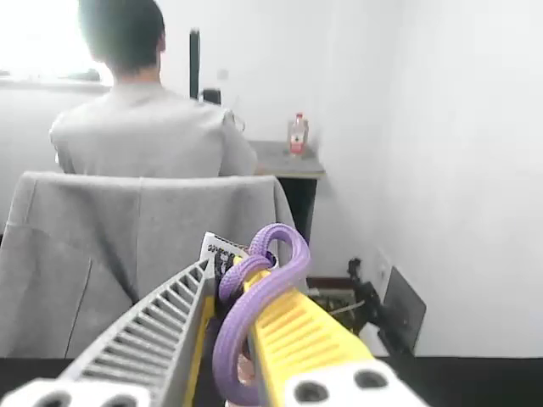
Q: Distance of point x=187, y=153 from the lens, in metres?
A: 0.810 m.
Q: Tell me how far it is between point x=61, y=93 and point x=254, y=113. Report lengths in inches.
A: 44.2 in.
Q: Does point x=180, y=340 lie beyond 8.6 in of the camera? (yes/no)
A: No.
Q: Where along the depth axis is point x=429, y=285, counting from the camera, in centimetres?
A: 128.7 cm.
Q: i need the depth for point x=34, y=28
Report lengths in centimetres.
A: 202.9 cm.
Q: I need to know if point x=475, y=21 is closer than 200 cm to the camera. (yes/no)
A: Yes.
